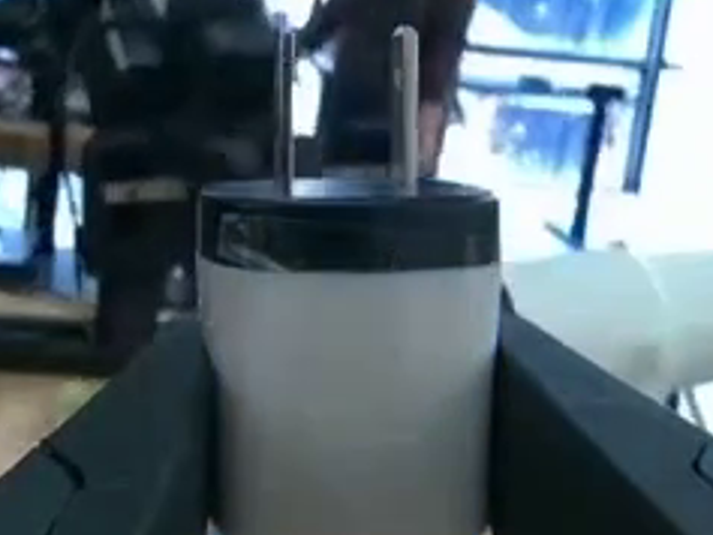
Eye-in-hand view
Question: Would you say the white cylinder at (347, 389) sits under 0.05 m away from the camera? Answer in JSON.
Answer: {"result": false}

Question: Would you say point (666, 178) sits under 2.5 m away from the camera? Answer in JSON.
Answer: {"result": false}

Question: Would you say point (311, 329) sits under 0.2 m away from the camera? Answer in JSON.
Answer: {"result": true}

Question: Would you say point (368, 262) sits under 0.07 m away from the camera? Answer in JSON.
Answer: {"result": false}

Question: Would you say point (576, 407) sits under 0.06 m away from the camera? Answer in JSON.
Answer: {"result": false}

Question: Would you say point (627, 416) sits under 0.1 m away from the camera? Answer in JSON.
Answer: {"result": true}

